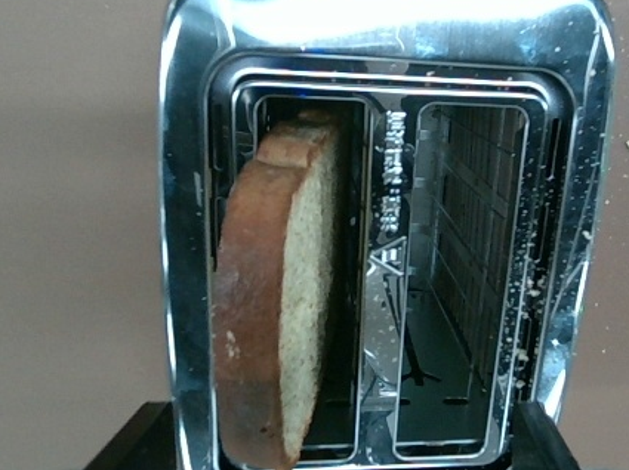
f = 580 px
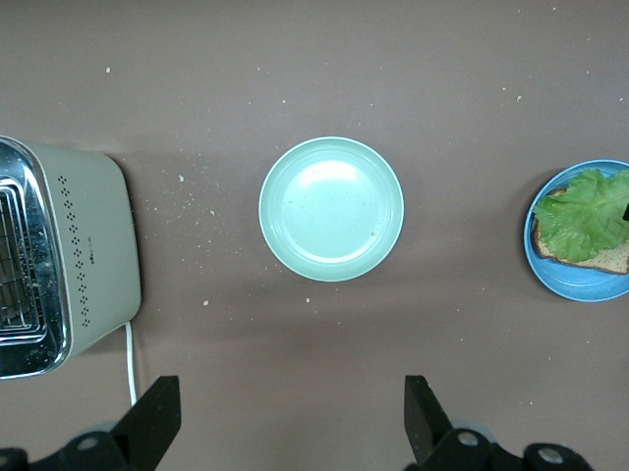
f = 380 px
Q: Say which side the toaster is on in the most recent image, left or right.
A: left
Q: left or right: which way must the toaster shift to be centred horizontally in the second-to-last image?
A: left
